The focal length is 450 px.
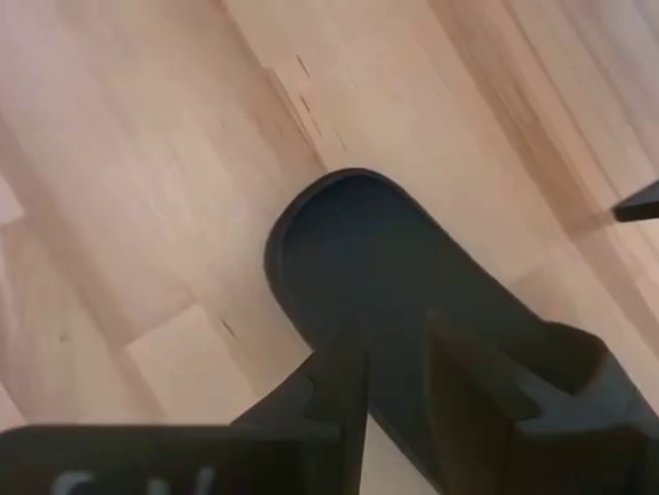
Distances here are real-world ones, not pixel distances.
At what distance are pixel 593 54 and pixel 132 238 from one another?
30.9 centimetres

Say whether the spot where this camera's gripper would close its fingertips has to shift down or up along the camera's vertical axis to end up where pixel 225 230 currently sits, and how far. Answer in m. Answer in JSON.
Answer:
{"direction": "up", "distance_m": 0.028}

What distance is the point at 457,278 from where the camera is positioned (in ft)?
0.804

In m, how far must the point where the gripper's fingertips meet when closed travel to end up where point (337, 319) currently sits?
0.126

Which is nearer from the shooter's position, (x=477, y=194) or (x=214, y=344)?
(x=214, y=344)

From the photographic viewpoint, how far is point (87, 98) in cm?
23.3

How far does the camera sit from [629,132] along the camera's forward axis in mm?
286

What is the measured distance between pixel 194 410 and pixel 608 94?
32.0cm

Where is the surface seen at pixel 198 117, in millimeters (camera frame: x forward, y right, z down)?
(240, -69, -68)

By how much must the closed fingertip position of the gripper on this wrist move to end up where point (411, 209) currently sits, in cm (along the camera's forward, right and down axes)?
(13.1, 2.7, -3.9)

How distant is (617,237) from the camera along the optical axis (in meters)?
0.276

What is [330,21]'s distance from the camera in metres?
0.258

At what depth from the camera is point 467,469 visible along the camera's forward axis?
2.95 inches

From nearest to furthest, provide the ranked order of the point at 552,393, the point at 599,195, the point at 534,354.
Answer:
1. the point at 552,393
2. the point at 534,354
3. the point at 599,195

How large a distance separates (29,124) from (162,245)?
8.7 cm

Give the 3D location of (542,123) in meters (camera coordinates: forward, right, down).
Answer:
(0.276, 0.136, -0.079)

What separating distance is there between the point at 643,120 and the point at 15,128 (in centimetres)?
37.3

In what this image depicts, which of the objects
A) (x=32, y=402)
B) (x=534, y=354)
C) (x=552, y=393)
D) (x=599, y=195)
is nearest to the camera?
(x=552, y=393)

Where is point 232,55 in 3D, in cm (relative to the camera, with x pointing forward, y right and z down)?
(24.7, -5.2, -10.4)

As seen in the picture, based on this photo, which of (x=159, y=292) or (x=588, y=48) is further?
(x=588, y=48)

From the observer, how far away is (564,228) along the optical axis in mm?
271

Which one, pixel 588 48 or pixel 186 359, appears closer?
pixel 186 359

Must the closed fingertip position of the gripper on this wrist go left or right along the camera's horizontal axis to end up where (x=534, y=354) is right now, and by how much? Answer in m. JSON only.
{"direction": "right", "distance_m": 0.097}

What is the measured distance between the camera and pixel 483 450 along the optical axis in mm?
68

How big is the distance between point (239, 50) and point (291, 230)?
0.355 ft

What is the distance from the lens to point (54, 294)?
22.2cm

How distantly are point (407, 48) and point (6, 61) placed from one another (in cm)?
21.0
